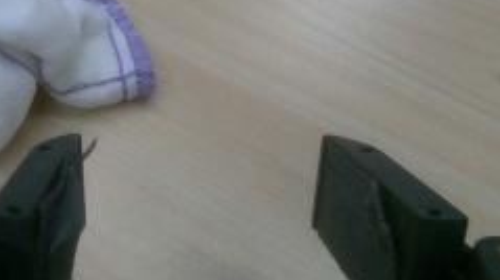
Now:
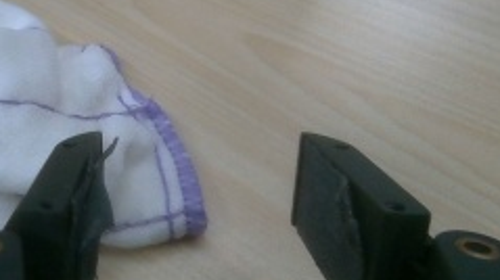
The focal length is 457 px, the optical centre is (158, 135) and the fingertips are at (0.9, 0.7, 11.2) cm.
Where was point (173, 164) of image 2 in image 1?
[124, 39]
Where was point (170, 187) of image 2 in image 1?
[122, 55]
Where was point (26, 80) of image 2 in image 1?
out of view
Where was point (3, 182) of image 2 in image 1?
out of view
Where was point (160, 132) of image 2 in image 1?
[111, 15]
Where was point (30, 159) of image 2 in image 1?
out of view
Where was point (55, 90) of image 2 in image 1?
out of view
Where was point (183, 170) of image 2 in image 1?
[133, 43]
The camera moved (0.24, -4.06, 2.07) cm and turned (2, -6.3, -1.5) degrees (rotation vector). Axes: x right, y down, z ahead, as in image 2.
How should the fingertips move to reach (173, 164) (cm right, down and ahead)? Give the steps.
In image 1: (124, 39)
Lens distortion: small
Corrected for the turn = (124, 39) rotated by (-2, 6.3, 1.5) degrees = (177, 56)
Shift in y = 56 - 164 = -108 px
Pixels from centre = 56 - 135 = -79 px
Depth = (focal length · move down - pixels from centre · move ahead) / shift = (457 · (-4.06) - (-79) · 2.07) / (-108) = (-1855.42 - (-163.53)) / (-108) = -1691.89 / (-108) = 15.7 cm
Right of the camera = (x - centre x) · depth / focal length = (173 - 158) · 15.7 / 457 = 0.5 cm
Down from the camera = (y - centre y) · depth / focal length = (164 - 135) · 15.7 / 457 = 1.0 cm
From the fingertips = (right, down, depth) - fingertips = (0.5, 1.0, 15.7) - (0.9, 0.7, 11.2) = (-0.4, 0.3, 4.5) cm
Between the fingers? no
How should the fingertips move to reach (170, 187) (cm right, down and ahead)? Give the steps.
In image 1: (122, 55)
Lens distortion: small
Corrected for the turn = (122, 55) rotated by (-2, 6.3, 1.5) degrees = (174, 71)
Shift in y = 71 - 187 = -116 px
Pixels from centre = 71 - 135 = -64 px
Depth = (focal length · move down - pixels from centre · move ahead) / shift = (457 · (-4.06) - (-64) · 2.07) / (-116) = (-1855.42 - (-132.48)) / (-116) = -1722.94 / (-116) = 14.9 cm
Right of the camera = (x - centre x) · depth / focal length = (170 - 158) · 14.9 / 457 = 0.4 cm
Down from the camera = (y - centre y) · depth / focal length = (187 - 135) · 14.9 / 457 = 1.7 cm
From the fingertips = (right, down, depth) - fingertips = (0.4, 1.7, 14.9) - (0.9, 0.7, 11.2) = (-0.5, 1.0, 3.7) cm
Between the fingers? no
